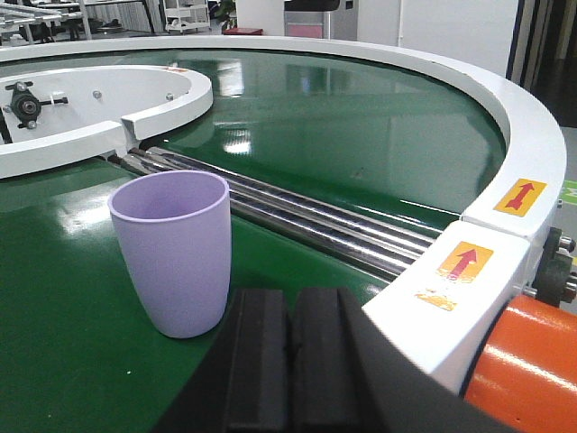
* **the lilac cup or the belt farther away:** the belt
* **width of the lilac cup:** 67 mm
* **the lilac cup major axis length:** 119 mm
